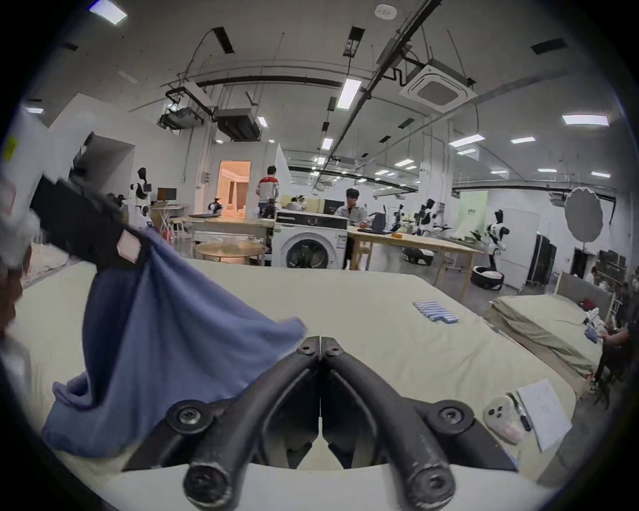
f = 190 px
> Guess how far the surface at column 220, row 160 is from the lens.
I'd estimate 5.52 m.
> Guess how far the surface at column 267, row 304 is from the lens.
I'd estimate 0.60 m.
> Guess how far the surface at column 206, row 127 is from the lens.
I'd estimate 4.50 m.
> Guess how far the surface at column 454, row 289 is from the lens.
I'd estimate 2.70 m.
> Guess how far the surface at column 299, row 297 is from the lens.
I'd estimate 0.69 m.
